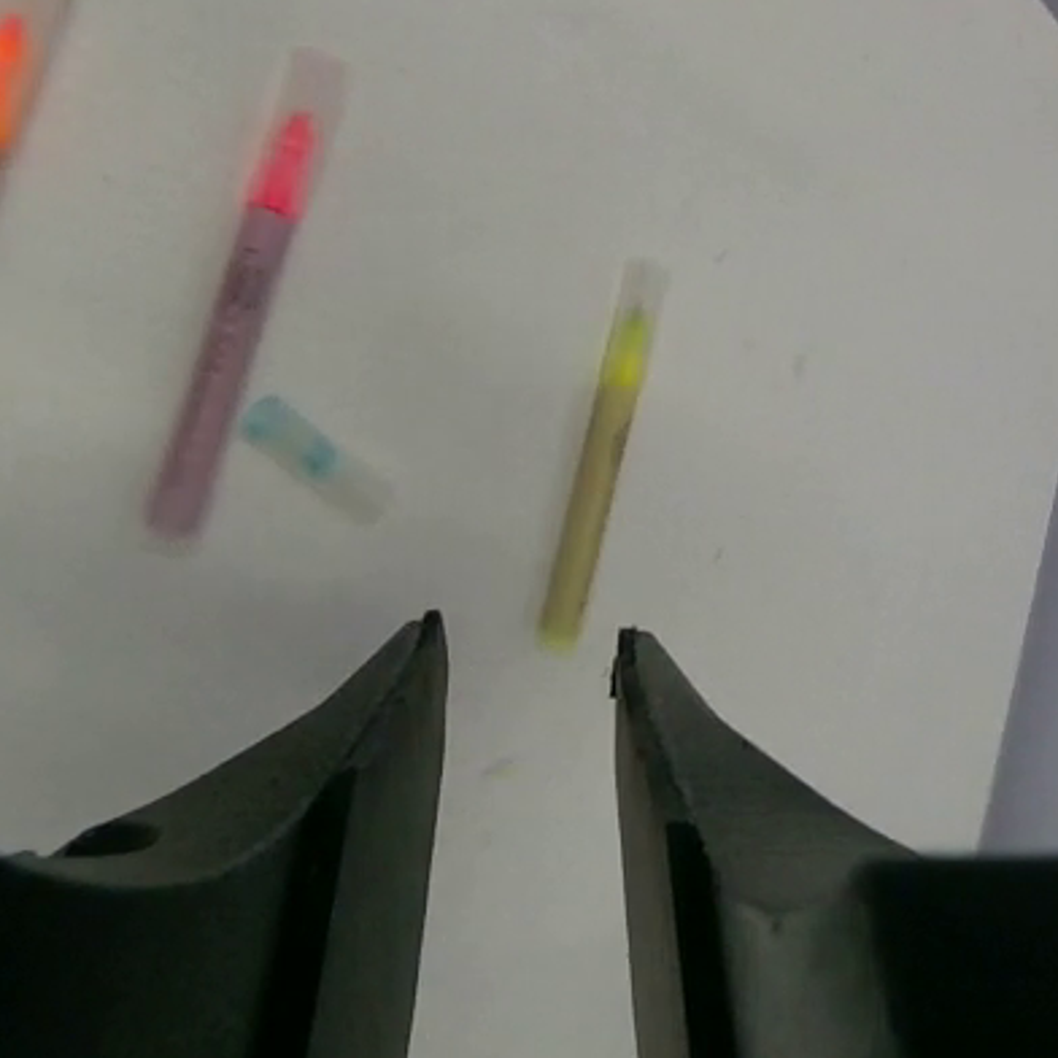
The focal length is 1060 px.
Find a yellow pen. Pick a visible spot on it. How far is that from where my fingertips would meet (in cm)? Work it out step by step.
Where the fingertips would meet: pixel (531, 648), depth ≈ 14.9 cm
Yellow pen: pixel (646, 279), depth ≈ 32.5 cm
Forward = object depth − fingertip depth = 32.5 − 14.9 = 17.6 cm
Right of the fingertips ≈ 2.8 cm
Down from the fingertips ≈ -9.2 cm
Straight-line distance = √(forward² + right² + down²) = √(17.6² + 2.8² + (-9.2)²) = 20.1 cm
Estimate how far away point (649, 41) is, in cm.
31.5
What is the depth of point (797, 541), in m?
0.386
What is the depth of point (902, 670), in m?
0.442
